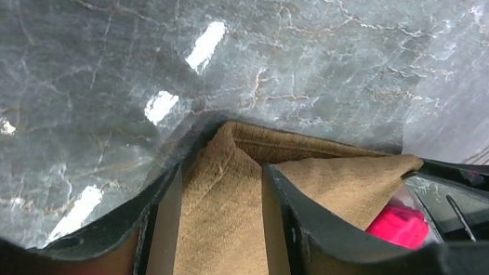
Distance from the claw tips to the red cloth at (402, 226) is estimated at 30.5 cm.
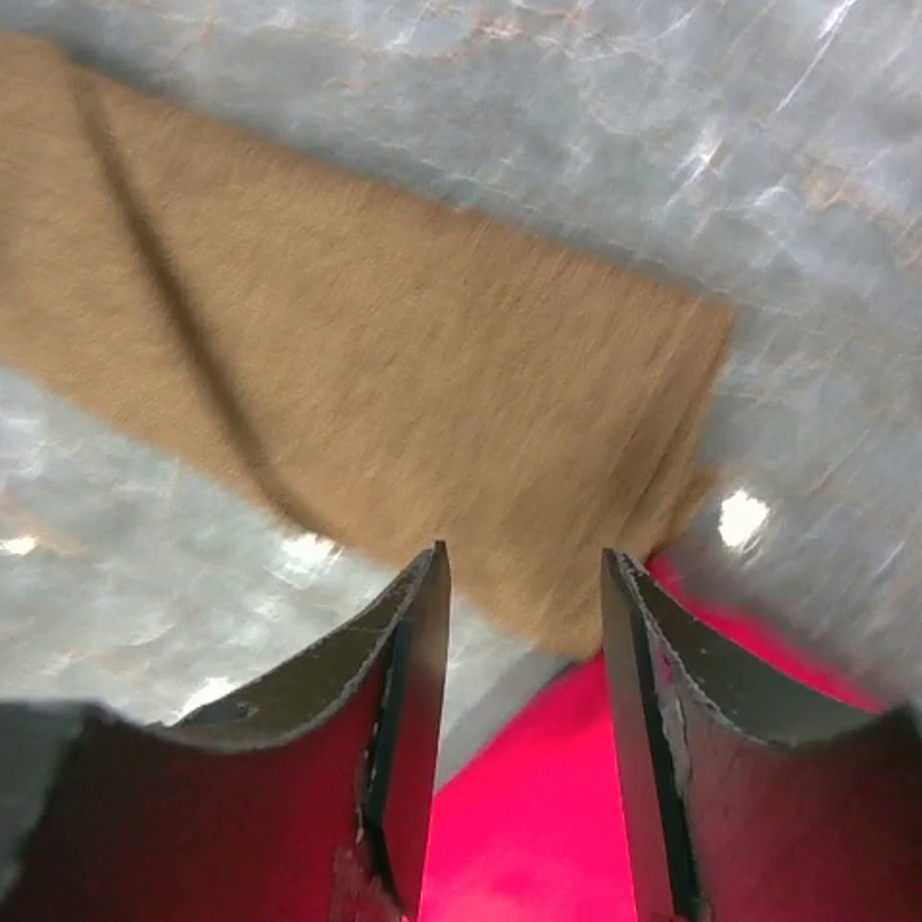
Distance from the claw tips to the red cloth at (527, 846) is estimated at 7.6 cm.
